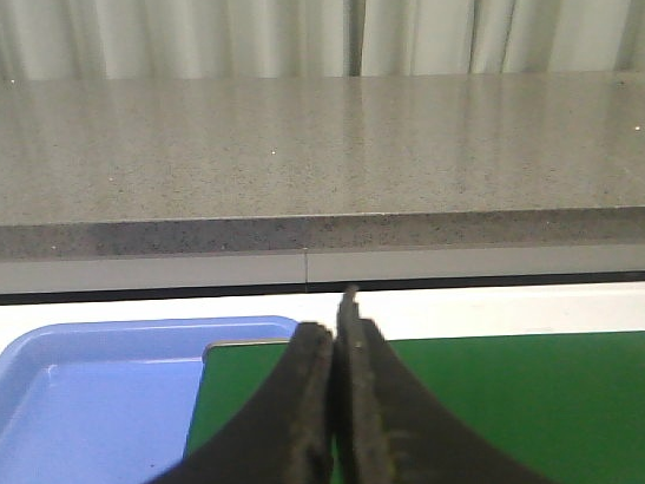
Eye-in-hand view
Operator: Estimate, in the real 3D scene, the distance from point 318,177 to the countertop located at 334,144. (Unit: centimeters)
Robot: 12.5
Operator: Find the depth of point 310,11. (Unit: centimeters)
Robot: 112.0
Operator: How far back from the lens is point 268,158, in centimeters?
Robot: 74.3
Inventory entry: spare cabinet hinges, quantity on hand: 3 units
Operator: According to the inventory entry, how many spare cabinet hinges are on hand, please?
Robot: There are 3 units on hand.
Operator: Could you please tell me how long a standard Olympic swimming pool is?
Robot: A standard Olympic swimming pool is 50 metres long.
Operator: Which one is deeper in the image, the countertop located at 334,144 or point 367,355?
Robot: countertop located at 334,144
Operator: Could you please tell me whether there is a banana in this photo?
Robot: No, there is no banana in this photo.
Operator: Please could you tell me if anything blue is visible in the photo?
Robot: Yes, something blue is visible in the photo.
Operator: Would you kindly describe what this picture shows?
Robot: A dark, blurry gripper is in front of a blue tray-like object and a flat green surface, with a speckled stone slab and pale vertical folds behind them.
